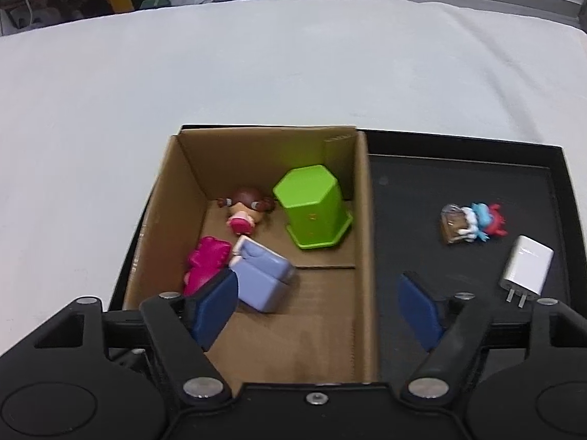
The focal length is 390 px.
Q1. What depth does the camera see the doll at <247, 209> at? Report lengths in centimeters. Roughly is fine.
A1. 33 cm

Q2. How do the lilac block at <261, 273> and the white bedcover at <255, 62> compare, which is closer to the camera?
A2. the lilac block

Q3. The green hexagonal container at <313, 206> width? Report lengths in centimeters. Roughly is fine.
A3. 5 cm

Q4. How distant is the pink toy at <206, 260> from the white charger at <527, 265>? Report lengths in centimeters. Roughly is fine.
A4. 27 cm

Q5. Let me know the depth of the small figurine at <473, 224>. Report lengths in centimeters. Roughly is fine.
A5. 32 cm

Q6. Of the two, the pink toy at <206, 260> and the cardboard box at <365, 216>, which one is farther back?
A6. the pink toy

